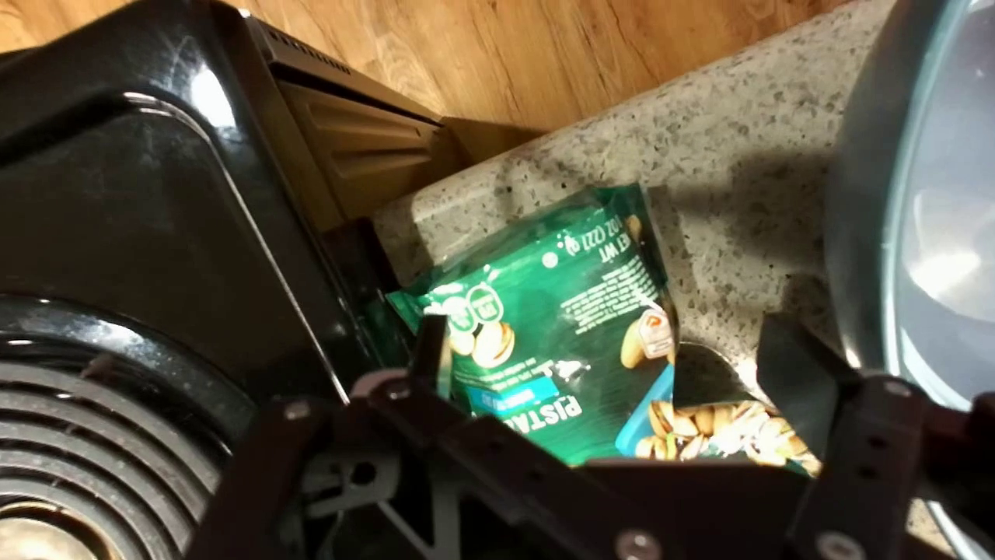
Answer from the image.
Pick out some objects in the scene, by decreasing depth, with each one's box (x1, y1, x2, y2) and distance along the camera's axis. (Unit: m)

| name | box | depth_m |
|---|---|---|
| green pistachio bag | [389, 185, 678, 464] | 0.213 |
| black electric stove | [0, 0, 459, 560] | 0.201 |

